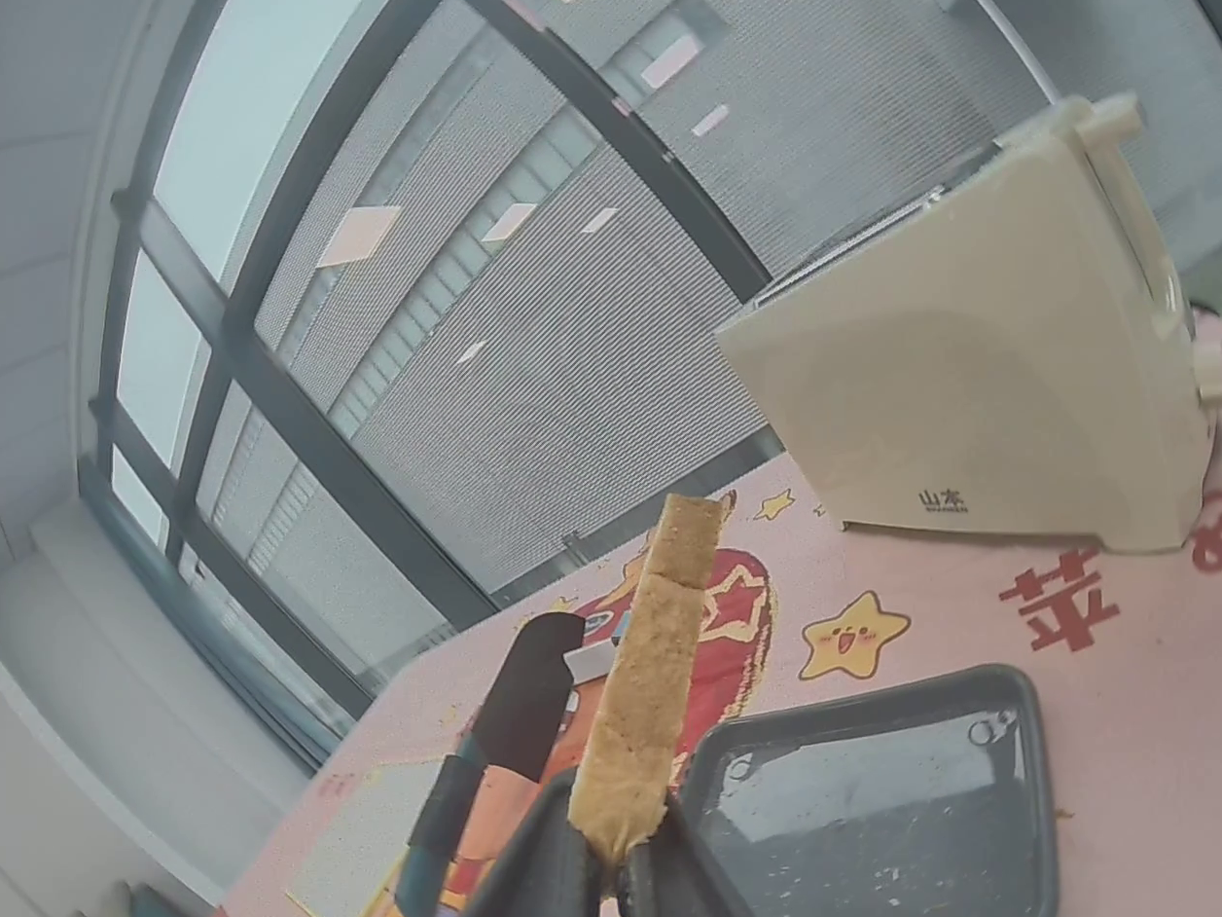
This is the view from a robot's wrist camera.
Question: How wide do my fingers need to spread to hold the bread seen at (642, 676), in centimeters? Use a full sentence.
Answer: The estimated width of the bread seen at (642, 676) is 1.4 cm.

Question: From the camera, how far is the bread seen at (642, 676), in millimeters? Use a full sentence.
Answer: Along the camera's viewing axis, the bread seen at (642, 676) is 81 mm out.

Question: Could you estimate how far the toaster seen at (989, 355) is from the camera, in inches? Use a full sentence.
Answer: From where the picture was taken, the toaster seen at (989, 355) is about 6.4 in away.

